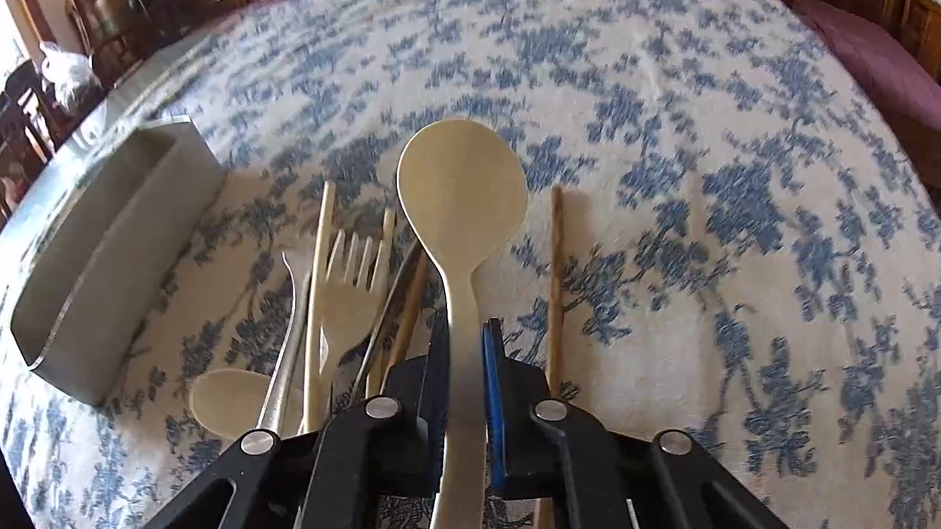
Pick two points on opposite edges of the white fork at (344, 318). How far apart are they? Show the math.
Actual size ~ 2.2 cm
Endpoints: (322, 314), (374, 325)
Size in the image = sqrt((374 - 322)**2 + (325 - 314)**2) = 53 px
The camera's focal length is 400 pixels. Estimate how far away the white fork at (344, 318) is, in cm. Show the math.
Distance from the camera = focal length * actual size / size in the image = 400 * 2.2 / 53 = 16.6 cm
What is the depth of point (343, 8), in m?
0.49
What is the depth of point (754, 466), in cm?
9.9
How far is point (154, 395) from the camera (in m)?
0.15
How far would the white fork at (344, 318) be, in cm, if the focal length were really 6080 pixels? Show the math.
Distance from the camera = focal length * actual size / size in the image = 6080 * 2.2 / 53 = 252.4 cm
